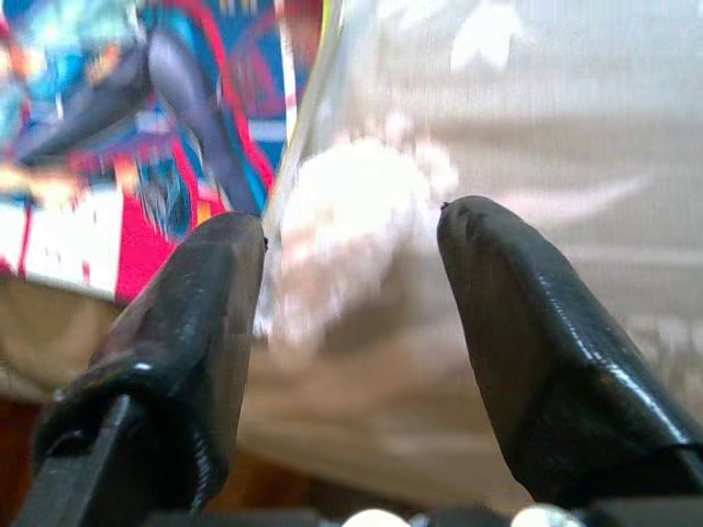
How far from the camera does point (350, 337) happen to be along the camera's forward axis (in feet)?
0.453

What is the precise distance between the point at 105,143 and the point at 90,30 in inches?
2.23

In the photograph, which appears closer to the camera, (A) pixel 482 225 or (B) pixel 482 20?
(A) pixel 482 225

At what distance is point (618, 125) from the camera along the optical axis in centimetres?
13.3

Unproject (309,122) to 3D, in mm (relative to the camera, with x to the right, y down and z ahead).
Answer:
(-15, -50, 160)

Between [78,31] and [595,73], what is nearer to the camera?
[595,73]

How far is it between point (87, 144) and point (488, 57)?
0.515ft

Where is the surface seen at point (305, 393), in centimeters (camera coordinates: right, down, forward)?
(-1.5, 4.6, 15.2)

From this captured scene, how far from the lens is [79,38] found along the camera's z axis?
0.189 metres

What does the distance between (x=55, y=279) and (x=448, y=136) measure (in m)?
0.154

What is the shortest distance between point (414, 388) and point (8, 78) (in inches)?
8.51

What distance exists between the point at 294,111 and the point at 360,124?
0.085 feet

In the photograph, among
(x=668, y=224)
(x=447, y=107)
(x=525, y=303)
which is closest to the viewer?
(x=525, y=303)

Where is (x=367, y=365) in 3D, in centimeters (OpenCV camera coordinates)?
(0.6, 3.3, 14.1)

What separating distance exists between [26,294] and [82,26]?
0.118 metres

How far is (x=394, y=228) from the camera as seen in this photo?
0.446 feet

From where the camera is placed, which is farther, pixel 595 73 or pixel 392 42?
pixel 392 42

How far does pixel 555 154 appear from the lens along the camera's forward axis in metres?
0.137

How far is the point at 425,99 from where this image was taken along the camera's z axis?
15.4cm

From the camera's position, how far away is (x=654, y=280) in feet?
0.404

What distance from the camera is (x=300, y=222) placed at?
14.3 centimetres

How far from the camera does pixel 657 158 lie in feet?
0.423

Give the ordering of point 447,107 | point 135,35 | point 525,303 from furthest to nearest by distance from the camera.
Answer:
point 135,35
point 447,107
point 525,303
